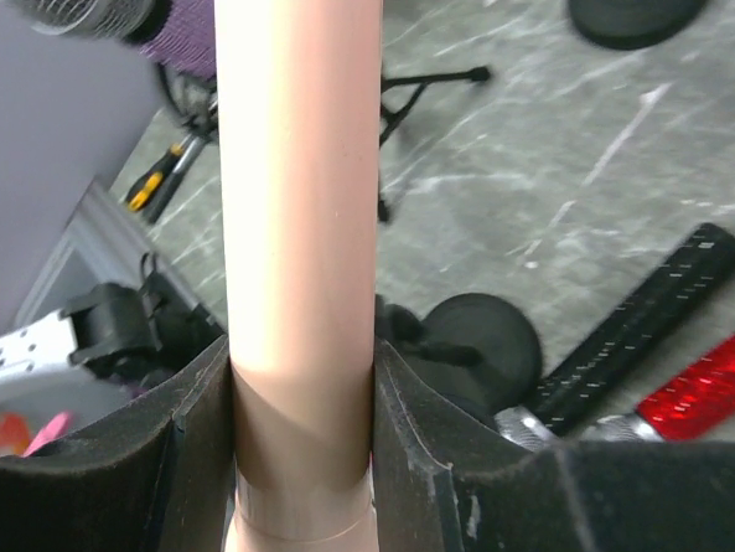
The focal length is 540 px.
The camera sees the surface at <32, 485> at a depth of 4.2 cm.
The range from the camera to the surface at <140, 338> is 49.2 cm.
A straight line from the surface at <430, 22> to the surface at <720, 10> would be 24.1 cm long.
